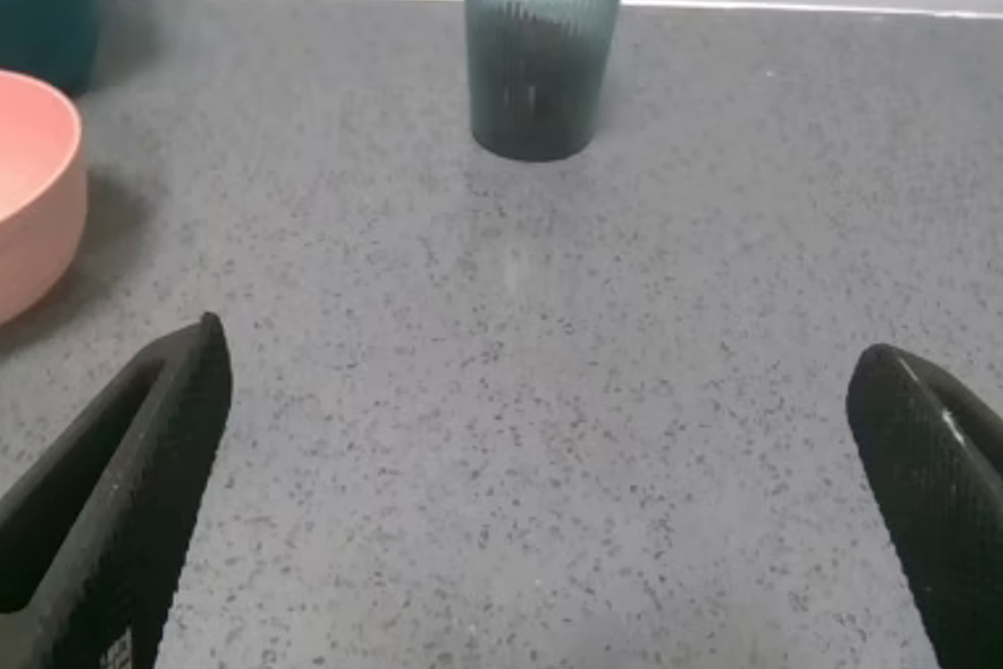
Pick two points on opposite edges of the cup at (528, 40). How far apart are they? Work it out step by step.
True size ≈ 7.4 cm
Opposite edges: (466, 40), (610, 40)
Apparent size = 610 − 466 = 144 px
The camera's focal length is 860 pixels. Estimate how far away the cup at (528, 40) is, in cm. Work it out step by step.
Depth = focal length × true size ÷ apparent size = 860 × 7.4 ÷ 144 = 44.2 cm
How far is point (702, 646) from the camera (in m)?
0.280
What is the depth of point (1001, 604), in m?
0.087
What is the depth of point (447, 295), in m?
0.397
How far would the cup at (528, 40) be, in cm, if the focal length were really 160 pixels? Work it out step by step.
Depth = focal length × true size ÷ apparent size = 160 × 7.4 ÷ 144 = 8.2 cm
